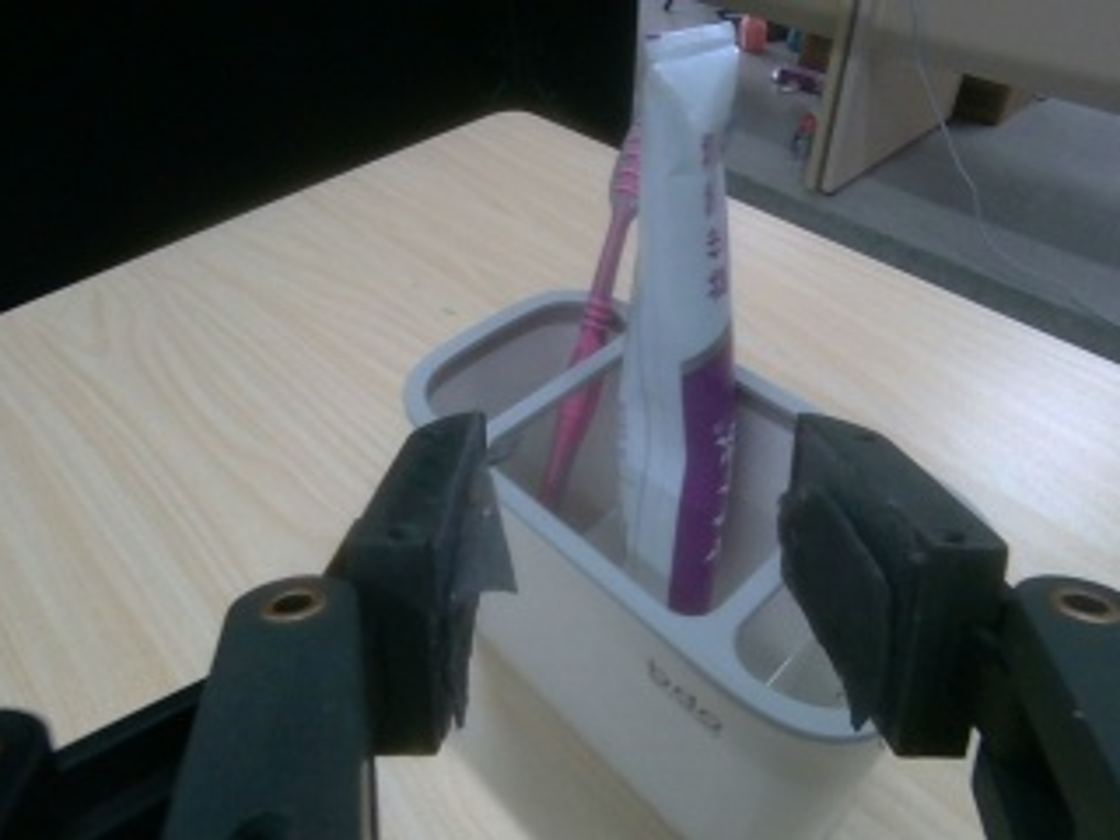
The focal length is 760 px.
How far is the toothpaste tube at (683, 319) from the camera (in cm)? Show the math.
Actual size ~ 2.6 cm
Endpoints: (628, 319), (730, 320)
Size in the image = sqrt((730 - 628)**2 + (320 - 319)**2) = 102 px
Distance from the camera = focal length * actual size / size in the image = 760 * 2.6 / 102 = 19.4 cm
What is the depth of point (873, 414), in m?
0.36
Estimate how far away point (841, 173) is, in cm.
171.9
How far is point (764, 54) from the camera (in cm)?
221.3
